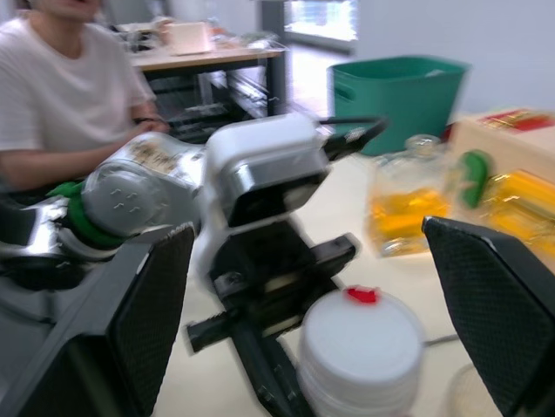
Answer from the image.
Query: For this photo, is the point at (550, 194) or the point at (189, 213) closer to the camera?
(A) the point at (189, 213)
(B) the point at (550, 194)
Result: A
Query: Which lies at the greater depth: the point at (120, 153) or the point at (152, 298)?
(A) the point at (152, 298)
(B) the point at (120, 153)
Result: B
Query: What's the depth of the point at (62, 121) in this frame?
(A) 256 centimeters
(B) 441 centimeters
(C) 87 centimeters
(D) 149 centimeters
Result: C
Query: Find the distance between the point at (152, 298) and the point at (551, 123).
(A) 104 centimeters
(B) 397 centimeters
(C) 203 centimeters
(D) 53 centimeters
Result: D
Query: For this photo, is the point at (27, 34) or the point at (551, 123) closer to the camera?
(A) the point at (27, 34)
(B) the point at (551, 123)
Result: B
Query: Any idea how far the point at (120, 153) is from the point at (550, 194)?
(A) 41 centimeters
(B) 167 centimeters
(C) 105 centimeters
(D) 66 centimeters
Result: A
